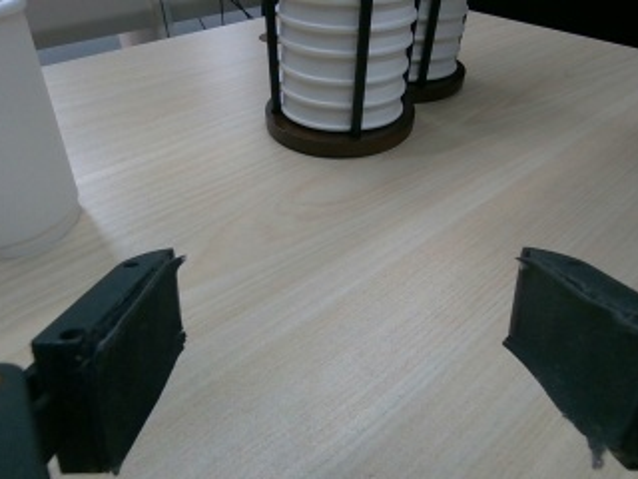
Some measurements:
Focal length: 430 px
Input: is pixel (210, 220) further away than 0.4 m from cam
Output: No
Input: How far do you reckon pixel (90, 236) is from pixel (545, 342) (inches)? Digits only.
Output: 8.4
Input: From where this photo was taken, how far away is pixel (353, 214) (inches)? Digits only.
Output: 9.4
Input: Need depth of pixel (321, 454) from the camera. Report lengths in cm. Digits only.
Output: 14.3
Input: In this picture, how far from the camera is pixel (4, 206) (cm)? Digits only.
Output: 19.1
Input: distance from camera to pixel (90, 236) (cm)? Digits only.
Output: 22.3
